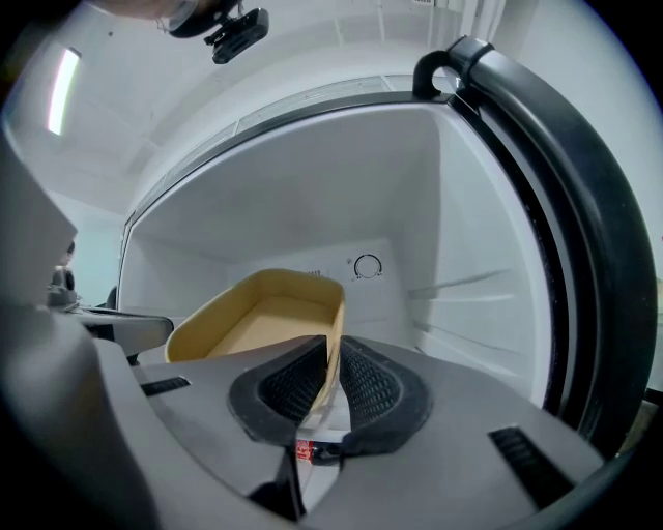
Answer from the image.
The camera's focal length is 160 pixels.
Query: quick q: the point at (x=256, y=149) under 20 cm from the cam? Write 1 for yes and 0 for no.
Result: 1
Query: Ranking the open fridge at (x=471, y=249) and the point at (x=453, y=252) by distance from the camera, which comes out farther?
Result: The point at (x=453, y=252).
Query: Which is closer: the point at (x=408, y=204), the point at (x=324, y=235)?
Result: The point at (x=408, y=204).
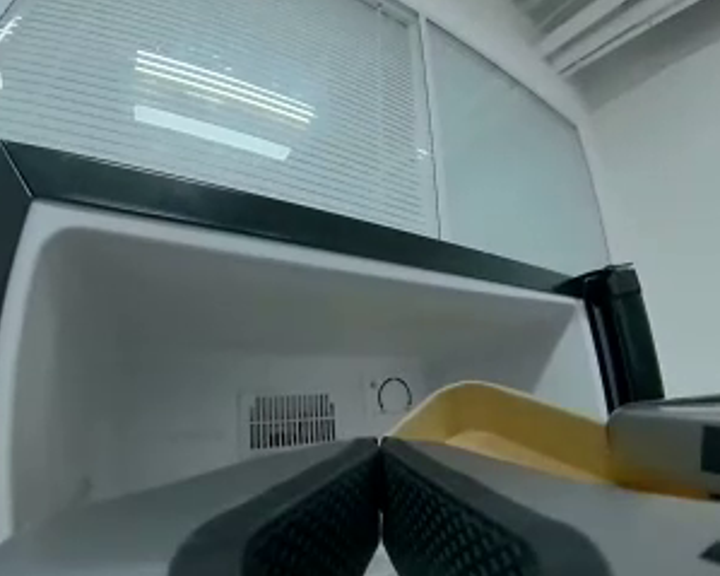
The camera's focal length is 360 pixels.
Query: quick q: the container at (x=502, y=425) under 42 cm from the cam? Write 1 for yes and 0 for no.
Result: 1
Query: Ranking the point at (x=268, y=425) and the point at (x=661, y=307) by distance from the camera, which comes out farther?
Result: The point at (x=661, y=307).
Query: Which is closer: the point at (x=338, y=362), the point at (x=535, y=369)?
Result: The point at (x=535, y=369).
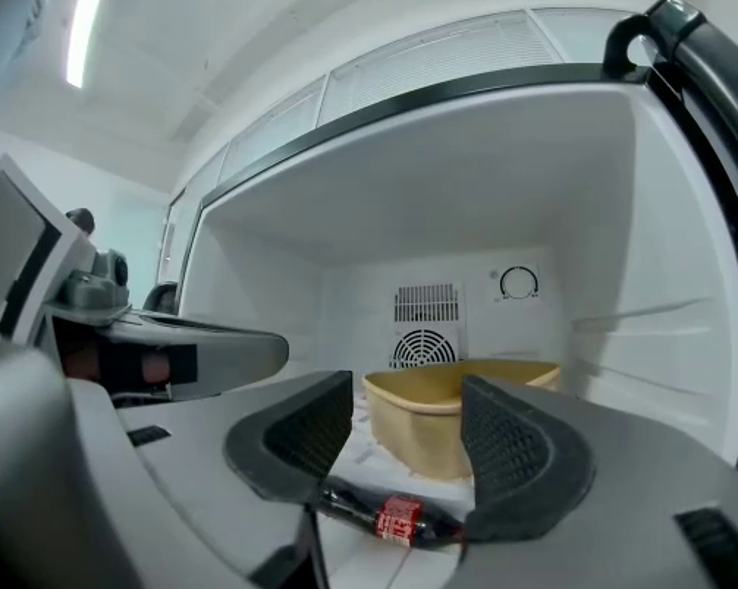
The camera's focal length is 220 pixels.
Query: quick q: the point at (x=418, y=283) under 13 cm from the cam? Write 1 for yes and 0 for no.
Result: 0
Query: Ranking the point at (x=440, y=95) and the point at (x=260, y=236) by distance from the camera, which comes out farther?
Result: The point at (x=260, y=236).
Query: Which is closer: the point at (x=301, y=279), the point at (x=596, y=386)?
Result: The point at (x=596, y=386).
